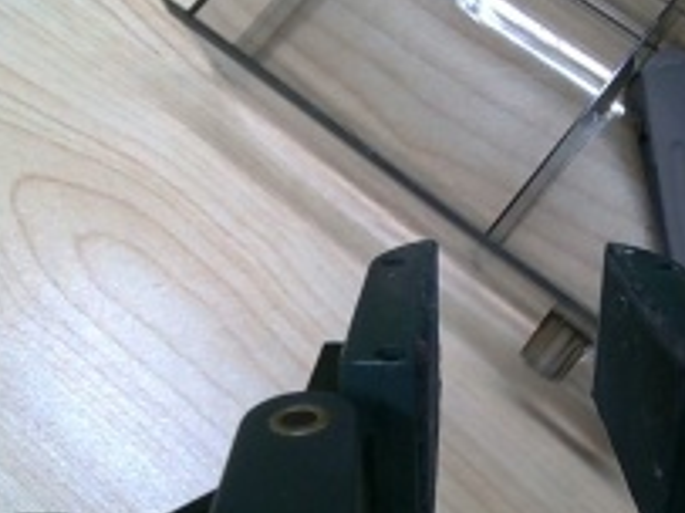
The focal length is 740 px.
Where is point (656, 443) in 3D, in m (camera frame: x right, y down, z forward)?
(0.034, 0.020, 0.074)

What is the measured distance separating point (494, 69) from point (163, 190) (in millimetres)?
81

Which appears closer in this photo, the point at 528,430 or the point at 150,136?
the point at 528,430

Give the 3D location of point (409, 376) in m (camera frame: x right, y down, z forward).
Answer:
(0.007, 0.012, 0.071)

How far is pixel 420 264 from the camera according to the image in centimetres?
9.1

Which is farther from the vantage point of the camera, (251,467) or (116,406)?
(116,406)

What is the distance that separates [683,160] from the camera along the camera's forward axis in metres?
0.150

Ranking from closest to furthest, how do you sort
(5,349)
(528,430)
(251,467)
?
(251,467)
(528,430)
(5,349)

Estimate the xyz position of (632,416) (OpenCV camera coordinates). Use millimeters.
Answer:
(34, 19, 82)

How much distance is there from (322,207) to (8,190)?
0.240 feet

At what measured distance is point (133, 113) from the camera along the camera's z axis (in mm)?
182

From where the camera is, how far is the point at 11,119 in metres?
0.187

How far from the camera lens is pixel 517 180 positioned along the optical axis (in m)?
0.161

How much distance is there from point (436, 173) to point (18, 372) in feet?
0.331

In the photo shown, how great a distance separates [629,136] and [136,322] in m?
0.117

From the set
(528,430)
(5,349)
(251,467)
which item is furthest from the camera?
(5,349)

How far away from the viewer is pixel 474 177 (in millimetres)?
163

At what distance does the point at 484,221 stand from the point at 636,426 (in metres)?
0.084

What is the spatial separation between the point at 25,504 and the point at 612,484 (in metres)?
0.122

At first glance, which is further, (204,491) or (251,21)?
(251,21)

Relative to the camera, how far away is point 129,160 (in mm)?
179

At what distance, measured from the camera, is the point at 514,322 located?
0.503 ft

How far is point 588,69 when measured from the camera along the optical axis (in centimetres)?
16.4
